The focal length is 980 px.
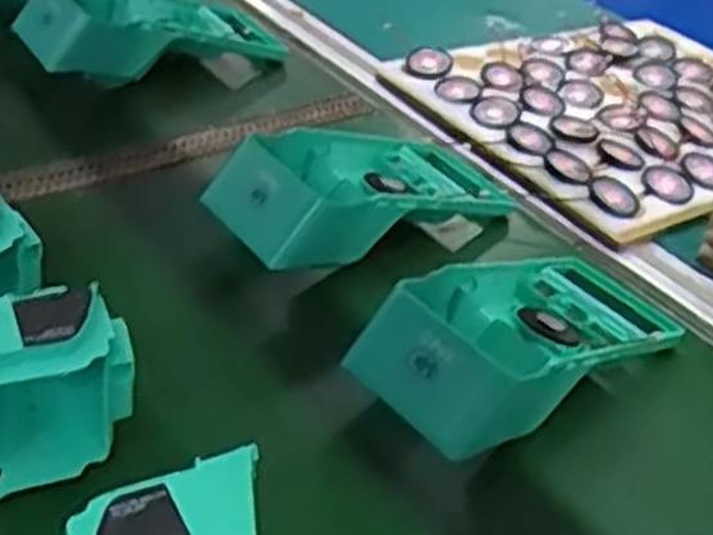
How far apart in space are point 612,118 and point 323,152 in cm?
24.2

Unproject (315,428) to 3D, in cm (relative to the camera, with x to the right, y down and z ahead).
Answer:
(-1.9, 7.6, 46.0)

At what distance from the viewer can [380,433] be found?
0.465m

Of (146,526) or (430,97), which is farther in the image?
(430,97)

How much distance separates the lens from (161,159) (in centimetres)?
62.2

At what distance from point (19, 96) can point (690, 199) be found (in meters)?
0.442

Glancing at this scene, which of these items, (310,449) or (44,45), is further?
(44,45)

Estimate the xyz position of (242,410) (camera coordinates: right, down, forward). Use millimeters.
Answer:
(-53, 67, 455)

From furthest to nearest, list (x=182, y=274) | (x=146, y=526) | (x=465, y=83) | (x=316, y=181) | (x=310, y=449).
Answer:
(x=465, y=83) > (x=316, y=181) > (x=182, y=274) > (x=310, y=449) > (x=146, y=526)

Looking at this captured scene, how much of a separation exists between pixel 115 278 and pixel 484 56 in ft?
1.239

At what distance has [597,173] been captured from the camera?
25.62 inches

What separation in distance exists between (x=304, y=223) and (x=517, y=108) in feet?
0.861

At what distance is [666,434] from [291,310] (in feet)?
0.662

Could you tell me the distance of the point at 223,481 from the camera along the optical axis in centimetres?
32.3

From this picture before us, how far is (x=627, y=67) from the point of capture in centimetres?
79.5

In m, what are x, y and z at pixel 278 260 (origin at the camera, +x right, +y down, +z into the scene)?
(-0.041, -0.004, 0.516)

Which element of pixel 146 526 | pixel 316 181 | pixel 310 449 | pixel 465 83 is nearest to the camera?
pixel 146 526

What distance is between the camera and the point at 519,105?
2.333ft

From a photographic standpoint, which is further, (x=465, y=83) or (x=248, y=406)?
(x=465, y=83)

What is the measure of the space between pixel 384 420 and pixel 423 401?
3.9 centimetres

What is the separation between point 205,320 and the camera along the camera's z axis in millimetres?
510

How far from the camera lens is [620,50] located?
0.819 metres

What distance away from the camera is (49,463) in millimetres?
408
